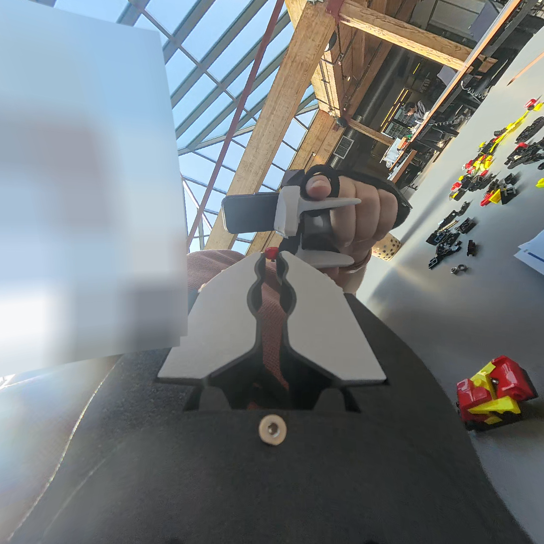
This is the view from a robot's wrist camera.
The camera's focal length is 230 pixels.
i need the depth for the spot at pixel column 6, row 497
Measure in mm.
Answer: 157 mm
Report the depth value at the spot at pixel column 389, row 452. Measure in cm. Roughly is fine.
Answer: 5 cm
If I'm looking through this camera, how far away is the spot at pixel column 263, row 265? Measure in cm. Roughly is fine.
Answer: 12 cm
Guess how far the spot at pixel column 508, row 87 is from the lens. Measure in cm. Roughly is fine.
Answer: 50 cm
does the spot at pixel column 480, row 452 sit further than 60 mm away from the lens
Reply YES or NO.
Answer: YES
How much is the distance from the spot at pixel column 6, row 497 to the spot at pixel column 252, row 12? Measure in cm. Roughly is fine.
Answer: 643 cm
